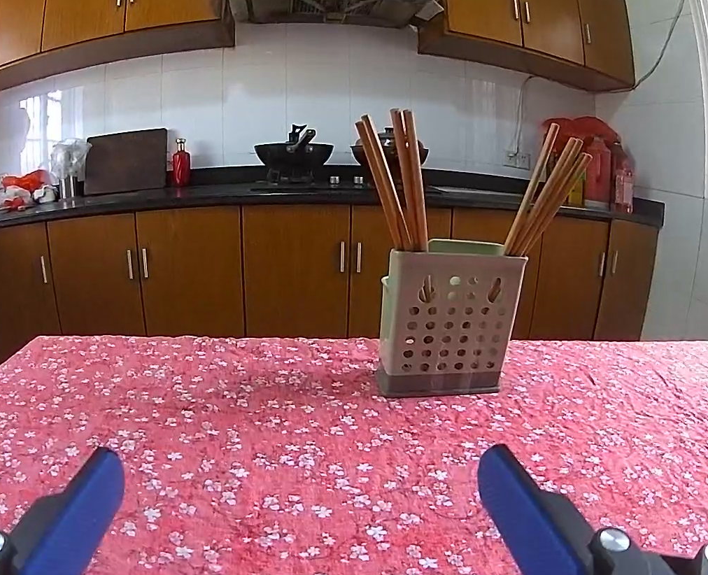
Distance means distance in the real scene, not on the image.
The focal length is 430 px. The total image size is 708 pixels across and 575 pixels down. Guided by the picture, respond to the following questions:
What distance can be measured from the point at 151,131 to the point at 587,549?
2.11m

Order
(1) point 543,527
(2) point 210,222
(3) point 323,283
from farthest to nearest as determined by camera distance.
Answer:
(3) point 323,283, (2) point 210,222, (1) point 543,527

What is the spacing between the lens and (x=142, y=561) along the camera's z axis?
0.19 m

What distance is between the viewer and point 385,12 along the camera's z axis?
5.490ft

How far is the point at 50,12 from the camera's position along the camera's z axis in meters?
1.23

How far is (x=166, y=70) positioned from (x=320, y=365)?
1.91 metres

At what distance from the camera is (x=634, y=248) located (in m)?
1.73

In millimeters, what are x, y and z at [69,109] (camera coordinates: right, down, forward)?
(-1382, -950, 1686)

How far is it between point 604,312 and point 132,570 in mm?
2083

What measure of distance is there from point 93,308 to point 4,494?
140.9 centimetres

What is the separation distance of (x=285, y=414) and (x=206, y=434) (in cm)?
7.5

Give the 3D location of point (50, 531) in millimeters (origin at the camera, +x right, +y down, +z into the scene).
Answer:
(-59, 47, 59)

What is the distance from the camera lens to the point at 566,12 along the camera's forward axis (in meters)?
1.60

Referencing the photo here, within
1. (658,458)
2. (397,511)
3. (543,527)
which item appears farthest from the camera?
(658,458)

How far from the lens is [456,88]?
78.49 inches

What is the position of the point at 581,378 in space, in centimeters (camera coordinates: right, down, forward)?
(27.9, 10.1, 46.4)

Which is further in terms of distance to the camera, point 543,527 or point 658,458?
point 658,458

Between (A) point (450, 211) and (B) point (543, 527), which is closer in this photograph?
(B) point (543, 527)

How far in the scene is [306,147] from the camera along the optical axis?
153.5 cm

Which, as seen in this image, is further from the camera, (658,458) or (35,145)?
(35,145)

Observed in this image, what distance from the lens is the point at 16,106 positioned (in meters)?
1.61

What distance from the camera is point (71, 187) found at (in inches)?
66.69

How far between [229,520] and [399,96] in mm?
2065
